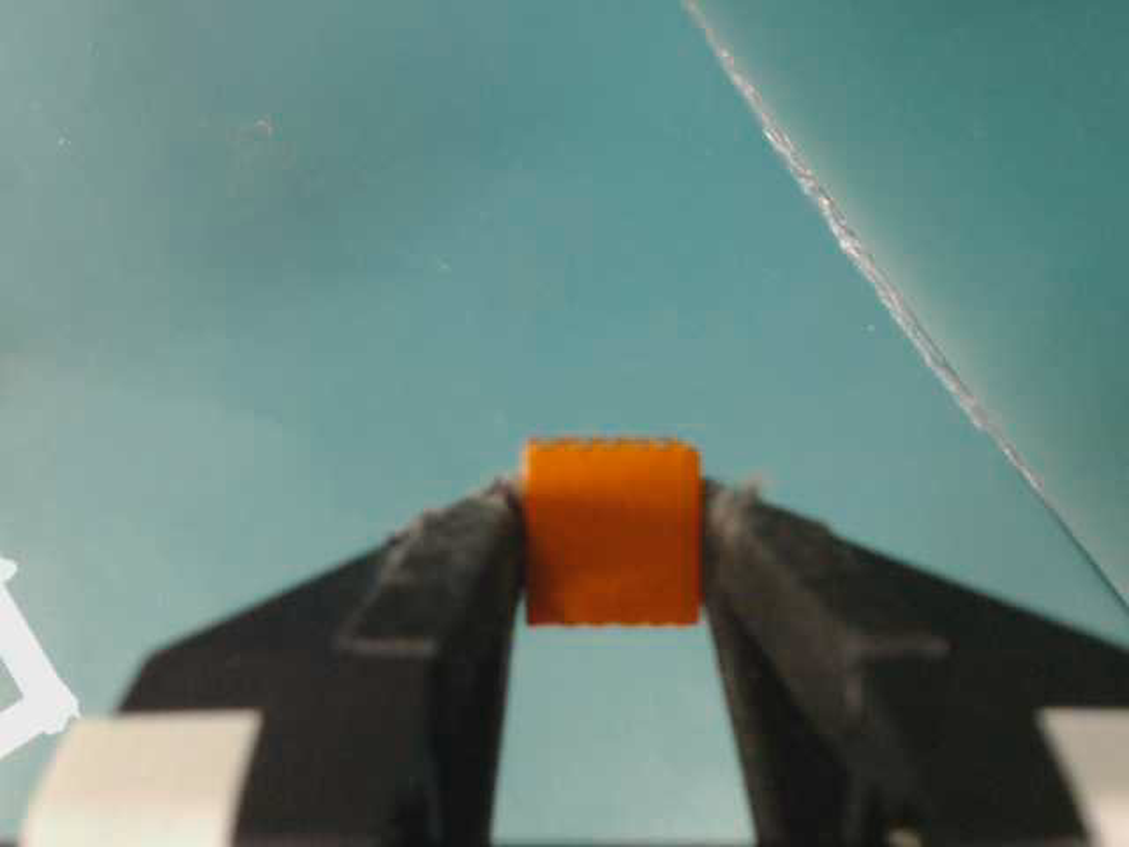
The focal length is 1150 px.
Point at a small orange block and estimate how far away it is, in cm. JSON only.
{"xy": [613, 507], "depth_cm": 13.7}
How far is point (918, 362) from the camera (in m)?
0.36
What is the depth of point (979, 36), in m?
0.36
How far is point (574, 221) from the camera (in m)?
0.36
